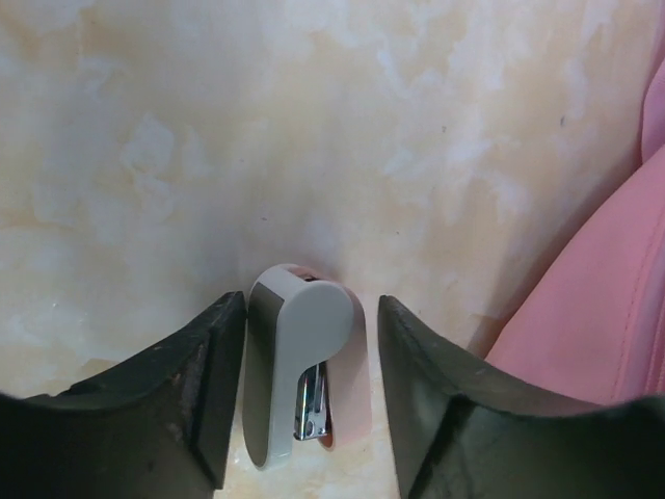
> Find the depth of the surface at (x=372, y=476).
Roughly 0.187 m
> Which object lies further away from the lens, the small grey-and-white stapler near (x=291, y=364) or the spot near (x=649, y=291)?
The spot near (x=649, y=291)
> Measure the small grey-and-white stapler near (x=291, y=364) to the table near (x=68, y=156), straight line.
Roughly 0.088 m
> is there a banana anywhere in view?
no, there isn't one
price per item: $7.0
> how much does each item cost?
each item costs $7.0.
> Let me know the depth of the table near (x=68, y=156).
Roughly 0.124 m
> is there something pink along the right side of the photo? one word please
yes
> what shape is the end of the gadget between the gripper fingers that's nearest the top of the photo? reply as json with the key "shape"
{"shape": "rounded"}
